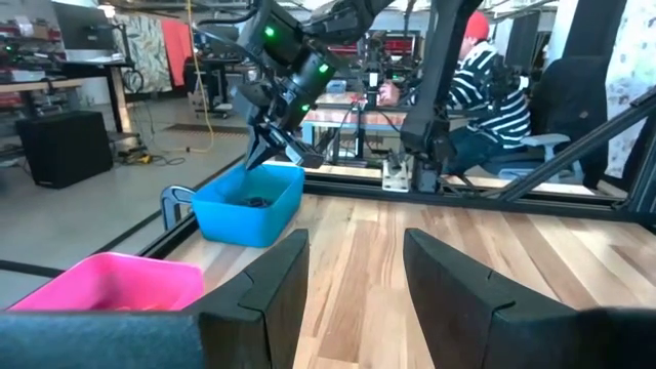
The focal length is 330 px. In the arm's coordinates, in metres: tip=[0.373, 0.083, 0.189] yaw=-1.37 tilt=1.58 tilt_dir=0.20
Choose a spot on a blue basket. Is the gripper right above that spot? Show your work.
Blue basket: pixel (236, 223)
Spot straight below the gripper: below the picture
Offset right in the picture ~ -0.141 m
Offset up in the picture ~ 0.324 m
Picture right, in the arm's axes = (cos(yaw), sin(yaw)) = (cos(-1.37), sin(-1.37)) = (0.199, -0.980)
Picture up, in the arm's axes = (-sin(yaw), cos(yaw)) = (0.980, 0.199)
Move = offset right * picture right + offset up * picture up = -0.141 * (0.199, -0.980) + 0.324 * (0.980, 0.199) = (0.289, 0.203) m
Goal = tip + move = (0.373, 0.083) + (0.289, 0.203) = (0.662, 0.286) m
Length of the move = sqrt(0.289**2 + 0.203**2) = 0.353 m
Lined up (within 0.02 m)? 0.353 >= 0.02, so no
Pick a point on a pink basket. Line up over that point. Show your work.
Pink basket: pixel (115, 281)
Spot straight below the gripper: below the picture
Offset right in the picture ~ -0.232 m
Offset up in the picture ~ 0.192 m
Picture right, in the arm's axes = (cos(yaw), sin(yaw)) = (cos(-1.37), sin(-1.37)) = (0.199, -0.980)
Picture up, in the arm's axes = (-sin(yaw), cos(yaw)) = (0.980, 0.199)
Move = offset right * picture right + offset up * picture up = -0.232 * (0.199, -0.980) + 0.192 * (0.980, 0.199) = (0.142, 0.266) m
Goal = tip + move = (0.373, 0.083) + (0.142, 0.266) = (0.515, 0.349) m
Length of the move = sqrt(0.142**2 + 0.266**2) = 0.302 m
Lined up before the move (within 0.02 m)? 0.302 >= 0.02, so no
